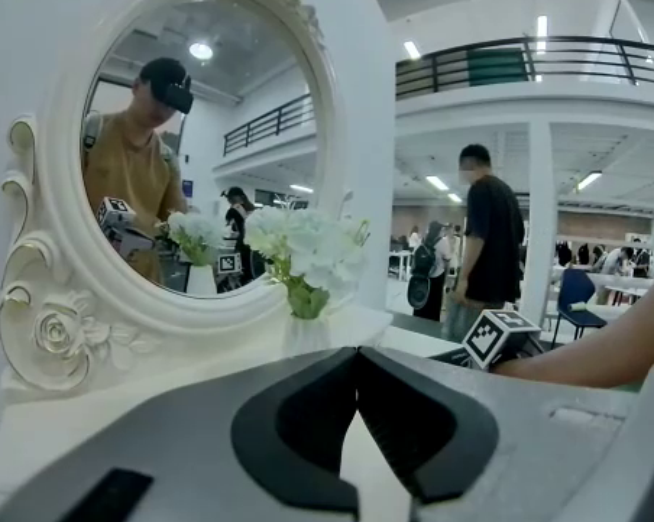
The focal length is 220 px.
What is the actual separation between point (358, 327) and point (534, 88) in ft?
9.74

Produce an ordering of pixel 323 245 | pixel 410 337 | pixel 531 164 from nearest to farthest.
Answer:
pixel 323 245 < pixel 410 337 < pixel 531 164

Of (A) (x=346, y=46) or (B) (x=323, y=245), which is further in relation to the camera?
(A) (x=346, y=46)

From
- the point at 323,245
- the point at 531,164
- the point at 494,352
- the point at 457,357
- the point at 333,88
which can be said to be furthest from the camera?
the point at 531,164

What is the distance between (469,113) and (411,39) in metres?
1.97

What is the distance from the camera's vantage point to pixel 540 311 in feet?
5.35

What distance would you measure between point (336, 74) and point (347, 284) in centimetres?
53.1

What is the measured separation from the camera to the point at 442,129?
2.13 metres

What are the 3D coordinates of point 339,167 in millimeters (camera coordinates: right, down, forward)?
(27, -230, 501)

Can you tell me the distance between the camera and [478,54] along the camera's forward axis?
1721mm

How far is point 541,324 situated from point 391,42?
2.84m

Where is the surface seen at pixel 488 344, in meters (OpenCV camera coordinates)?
(0.213, 0.120, 0.242)

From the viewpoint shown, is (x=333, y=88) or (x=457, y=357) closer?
(x=457, y=357)

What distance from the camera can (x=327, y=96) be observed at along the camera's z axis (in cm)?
43.6

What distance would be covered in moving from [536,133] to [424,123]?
4.379ft

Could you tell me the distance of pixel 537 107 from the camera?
133.1cm

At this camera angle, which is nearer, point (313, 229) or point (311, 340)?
point (313, 229)

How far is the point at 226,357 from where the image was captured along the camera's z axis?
0.36 meters

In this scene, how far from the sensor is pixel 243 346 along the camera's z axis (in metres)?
0.39

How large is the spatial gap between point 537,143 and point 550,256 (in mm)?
1204

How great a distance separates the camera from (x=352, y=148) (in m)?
0.54

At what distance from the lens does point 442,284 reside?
2.72 metres

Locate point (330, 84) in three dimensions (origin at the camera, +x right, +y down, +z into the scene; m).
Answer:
(-0.002, -0.415, 0.419)
